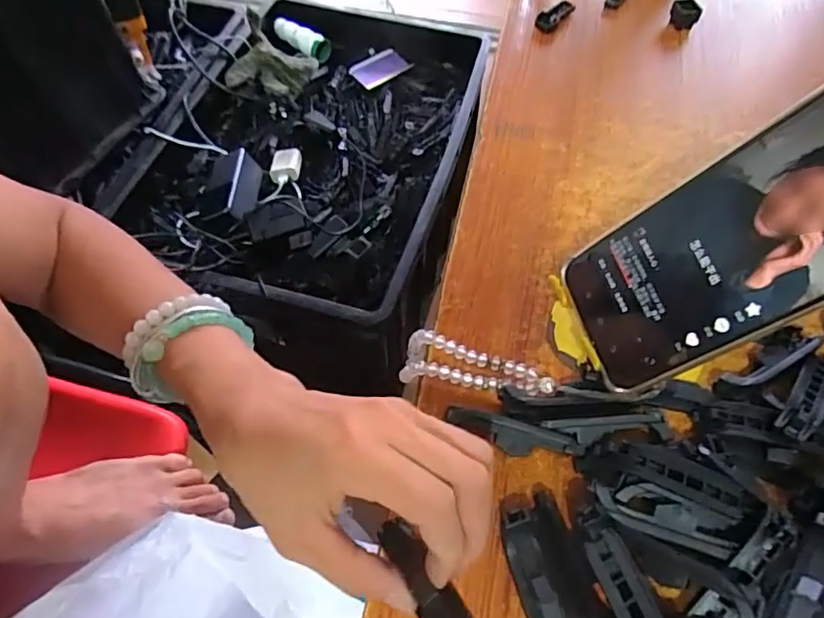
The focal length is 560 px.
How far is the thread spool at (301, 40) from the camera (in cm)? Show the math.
Opposite edges: (272, 26), (330, 53)
Actual size ≈ 11.1 cm
Apparent size = √((330 - 272)² + (53 - 26)²) = 64 px
Distance from the camera = focal length × actual size / apparent size = 560 × 11.1 / 64 = 97.1 cm
